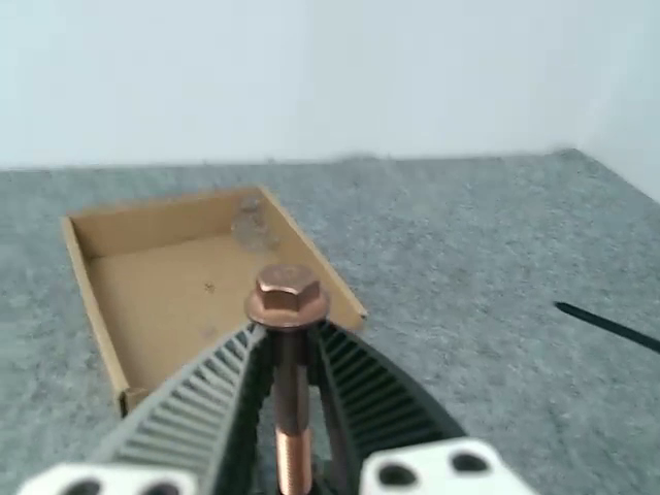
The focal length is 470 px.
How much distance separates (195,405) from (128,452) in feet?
0.049

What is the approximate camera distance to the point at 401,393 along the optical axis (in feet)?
0.324

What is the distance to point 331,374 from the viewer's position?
0.350ft

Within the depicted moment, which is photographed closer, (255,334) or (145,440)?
(145,440)

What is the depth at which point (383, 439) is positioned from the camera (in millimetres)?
87

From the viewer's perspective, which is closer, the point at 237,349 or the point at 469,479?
the point at 469,479

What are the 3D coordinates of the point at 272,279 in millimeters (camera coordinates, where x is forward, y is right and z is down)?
(125, -13, 9)

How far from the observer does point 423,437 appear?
0.087 metres

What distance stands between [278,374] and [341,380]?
0.031m

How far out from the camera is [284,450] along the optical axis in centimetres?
14.9

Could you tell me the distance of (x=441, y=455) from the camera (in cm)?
7.6

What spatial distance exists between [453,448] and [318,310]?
0.178ft

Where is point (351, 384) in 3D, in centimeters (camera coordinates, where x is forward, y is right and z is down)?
(10.2, 0.6, 3.0)

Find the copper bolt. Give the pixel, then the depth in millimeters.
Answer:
[287, 301], 121 millimeters

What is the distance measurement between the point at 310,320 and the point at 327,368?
16 millimetres

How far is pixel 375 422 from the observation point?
3.58 inches

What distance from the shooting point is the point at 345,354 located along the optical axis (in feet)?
0.375
